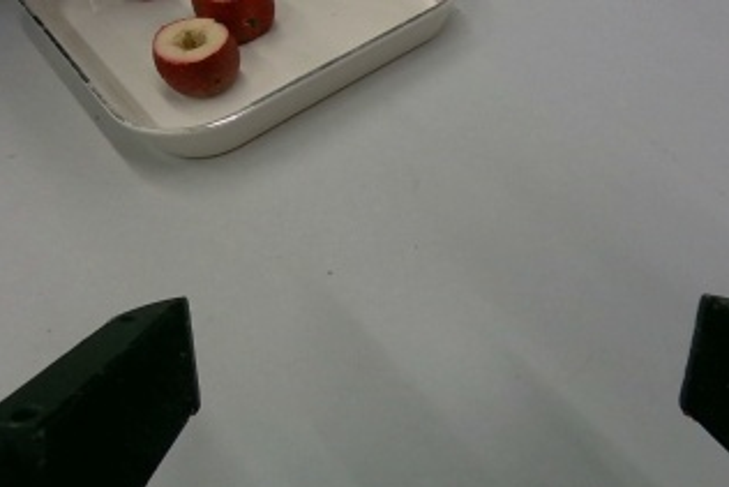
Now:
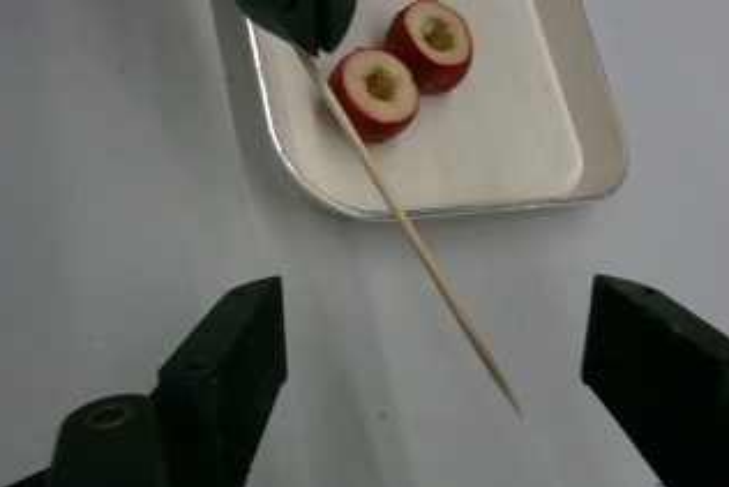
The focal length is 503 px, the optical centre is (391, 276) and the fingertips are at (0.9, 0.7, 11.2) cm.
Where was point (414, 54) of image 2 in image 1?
[212, 8]
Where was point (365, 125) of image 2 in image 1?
[195, 73]
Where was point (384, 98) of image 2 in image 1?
[198, 46]
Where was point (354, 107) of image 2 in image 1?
[173, 64]
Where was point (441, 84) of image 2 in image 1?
[257, 18]
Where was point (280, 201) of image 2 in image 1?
[166, 169]
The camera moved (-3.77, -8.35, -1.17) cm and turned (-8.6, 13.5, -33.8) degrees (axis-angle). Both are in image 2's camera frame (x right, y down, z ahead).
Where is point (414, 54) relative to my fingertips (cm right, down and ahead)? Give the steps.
In image 1: (212, 8)
Lens distortion: small
With the camera's turn undone = (212, 8) rotated by (8.6, -13.5, 33.8) degrees = (293, -229)
Disparity in y = -229 - 54 = -283 px
Pixels from centre = -229 - 276 = -505 px
Depth = (focal length · move down - pixels from centre · move ahead) / disparity = (503 · (-8.35) - (-505) · (-1.17)) / (-283) = (-4200.05 - 590.85) / (-283) = -4790.9 / (-283) = 16.9 cm
Right of the camera = (x - centre x) · depth / focal length = (414 - 391) · 16.9 / 503 = 0.8 cm
Down from the camera = (y - centre y) · depth / focal length = (54 - 276) · 16.9 / 503 = -7.5 cm
Offset = (right, down, depth) - fingertips = (0.8, -7.5, 16.9) - (0.9, 0.7, 11.2) = (-0.1, -8.2, 5.7) cm
Would closing now pinch that exact spot? no
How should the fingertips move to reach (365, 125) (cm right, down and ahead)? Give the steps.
In image 1: (195, 73)
Lens distortion: small
With the camera's turn undone = (195, 73) rotated by (8.6, -13.5, 33.8) degrees = (232, -175)
Disparity in y = -175 - 125 = -300 px
Pixels from centre = -175 - 276 = -451 px
Depth = (focal length · move down - pixels from centre · move ahead) / disparity = (503 · (-8.35) - (-451) · (-1.17)) / (-300) = (-4200.05 - 527.67) / (-300) = -4727.72 / (-300) = 15.8 cm
Right of the camera = (x - centre x) · depth / focal length = (365 - 391) · 15.8 / 503 = -0.8 cm
Down from the camera = (y - centre y) · depth / focal length = (125 - 276) · 15.8 / 503 = -4.7 cm
Offset = (right, down, depth) - fingertips = (-0.8, -4.7, 15.8) - (0.9, 0.7, 11.2) = (-1.7, -5.4, 4.6) cm
Would closing now pinch that exact spot? no
